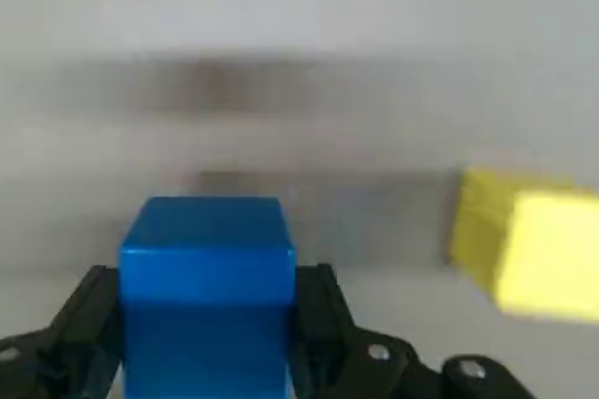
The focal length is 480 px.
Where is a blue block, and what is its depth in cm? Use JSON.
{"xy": [204, 294], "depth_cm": 11.7}
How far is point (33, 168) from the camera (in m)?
0.236
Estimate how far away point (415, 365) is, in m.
0.096
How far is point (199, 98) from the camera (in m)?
0.231
